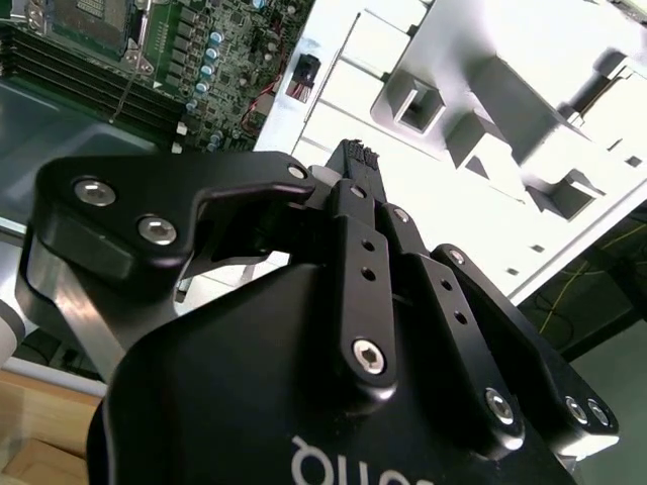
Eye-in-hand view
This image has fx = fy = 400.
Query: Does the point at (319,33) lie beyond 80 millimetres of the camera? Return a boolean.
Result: true
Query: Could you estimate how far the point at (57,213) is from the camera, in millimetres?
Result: around 68 millimetres
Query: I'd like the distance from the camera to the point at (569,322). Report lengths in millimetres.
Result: around 1675 millimetres
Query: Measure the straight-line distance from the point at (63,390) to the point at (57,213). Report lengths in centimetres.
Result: around 112.1 centimetres
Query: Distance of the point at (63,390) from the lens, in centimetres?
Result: around 95.6 centimetres
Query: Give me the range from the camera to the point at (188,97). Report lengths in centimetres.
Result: around 32.8 centimetres
